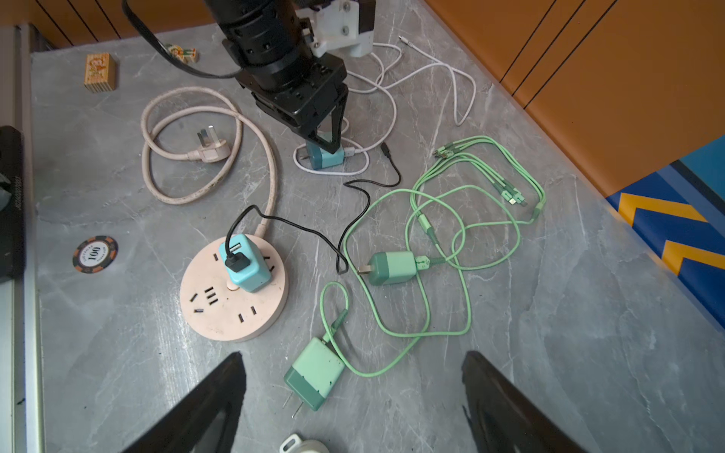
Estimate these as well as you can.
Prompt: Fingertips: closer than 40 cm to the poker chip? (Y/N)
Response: Y

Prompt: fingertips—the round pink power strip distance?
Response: ~19.5 cm

